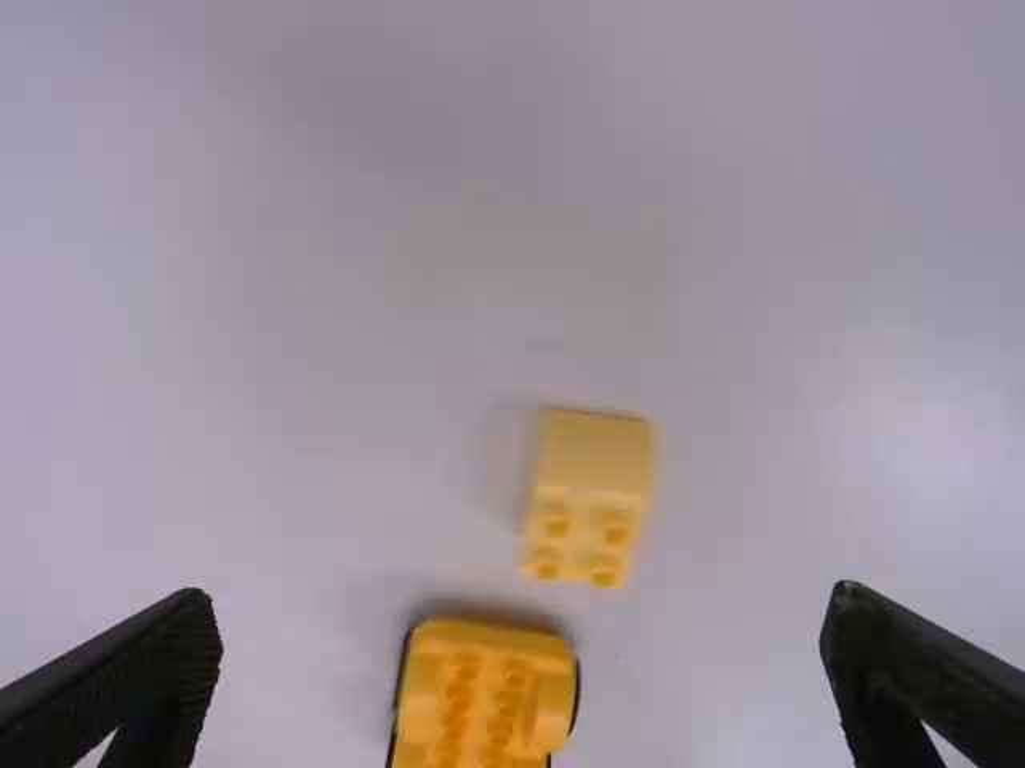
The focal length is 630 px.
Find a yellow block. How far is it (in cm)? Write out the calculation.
Location: (591, 495)
Edge pixels: (576, 582), (601, 413)
Size in the image = sqrt((601 - 576)**2 + (582 - 413)**2) = 171 px
Real size ~ 4.9 cm
Distance from the camera = focal length * real size / size in the image = 630 * 4.9 / 171 = 18.1 cm
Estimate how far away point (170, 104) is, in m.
0.143
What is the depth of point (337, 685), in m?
0.234
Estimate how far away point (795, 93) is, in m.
0.139
